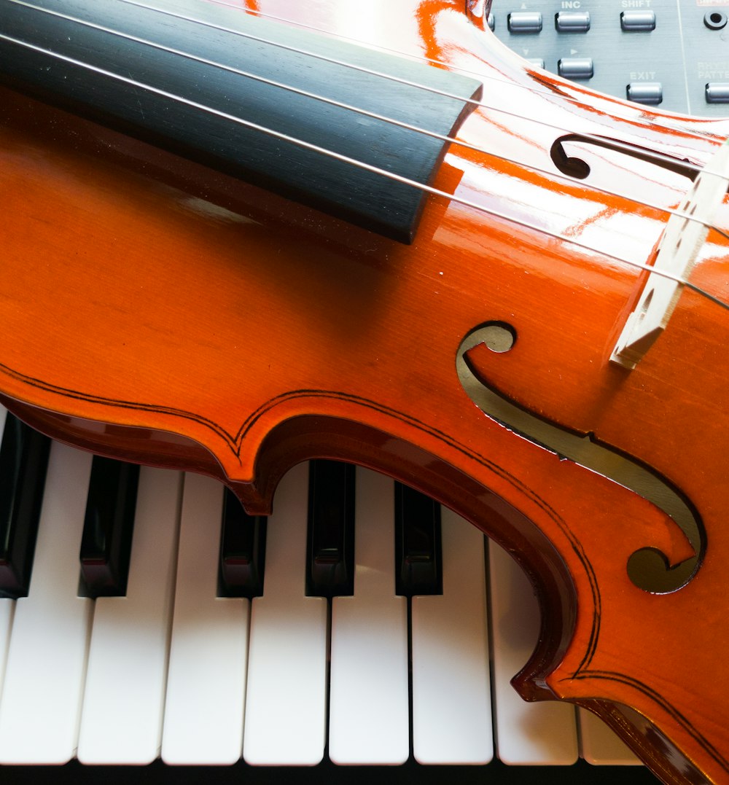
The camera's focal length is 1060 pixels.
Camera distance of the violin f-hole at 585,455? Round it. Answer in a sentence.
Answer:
The camera is separated from the violin f-hole at 585,455 by 10 in.
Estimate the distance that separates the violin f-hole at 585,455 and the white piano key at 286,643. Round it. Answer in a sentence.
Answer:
As the crow flies, the violin f-hole at 585,455 to the white piano key at 286,643 is 4 in.
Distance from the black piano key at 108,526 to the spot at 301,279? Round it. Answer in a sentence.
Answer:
Measured point to point, the spot at 301,279 and the black piano key at 108,526 are 4 in apart.
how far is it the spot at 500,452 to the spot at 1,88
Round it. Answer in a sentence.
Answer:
The actual distance between the spot at 500,452 and the spot at 1,88 is close to 6 in.
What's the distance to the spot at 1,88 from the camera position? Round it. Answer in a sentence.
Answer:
The camera sees the spot at 1,88 at a depth of 11 in.
